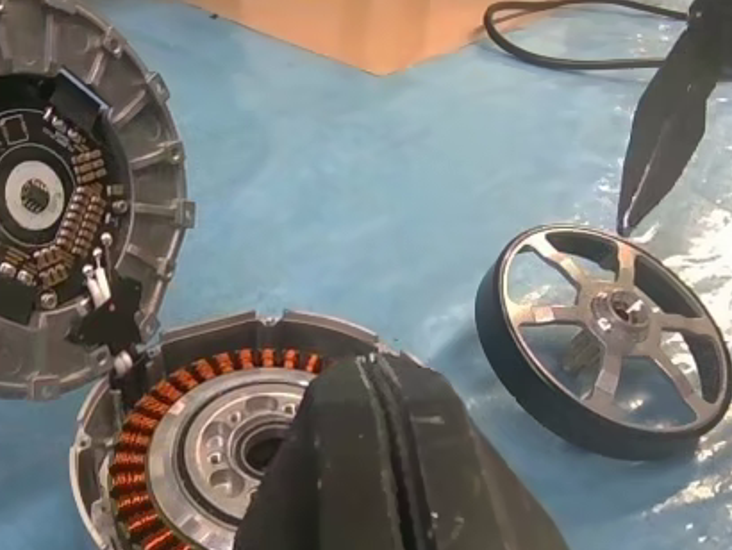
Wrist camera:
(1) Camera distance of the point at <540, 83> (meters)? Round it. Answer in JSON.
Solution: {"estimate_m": 0.48}
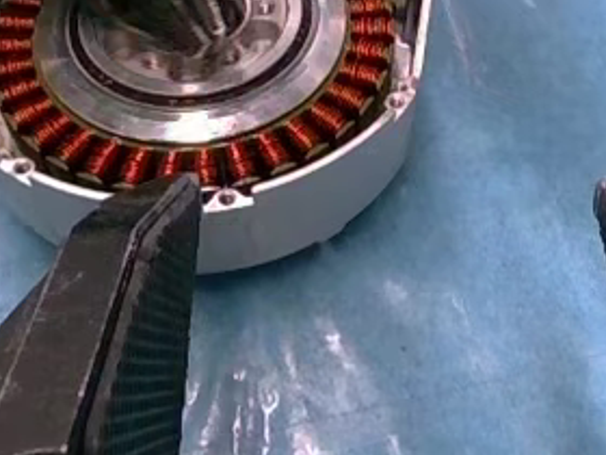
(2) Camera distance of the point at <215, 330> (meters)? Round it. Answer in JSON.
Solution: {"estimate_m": 0.16}
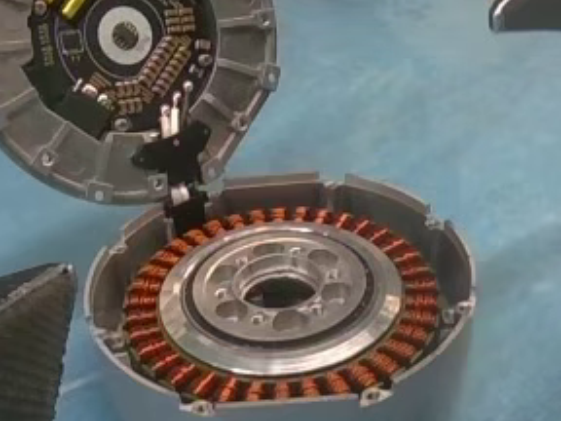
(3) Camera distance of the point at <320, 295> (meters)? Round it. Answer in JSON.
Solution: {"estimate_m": 0.18}
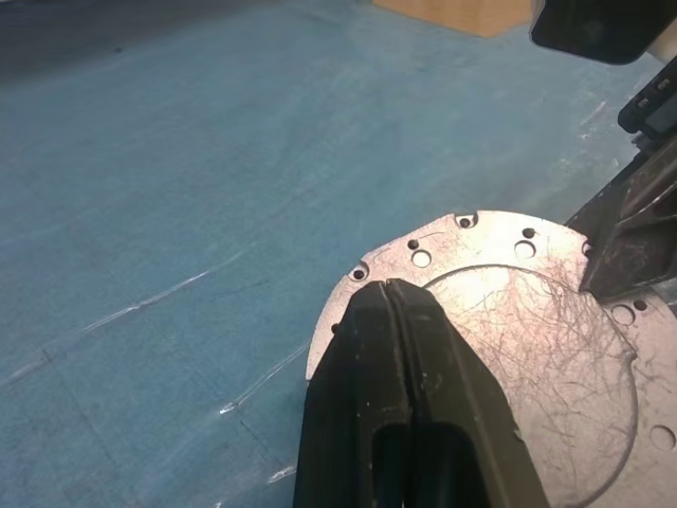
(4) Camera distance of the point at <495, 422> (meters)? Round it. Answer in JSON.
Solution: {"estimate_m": 0.06}
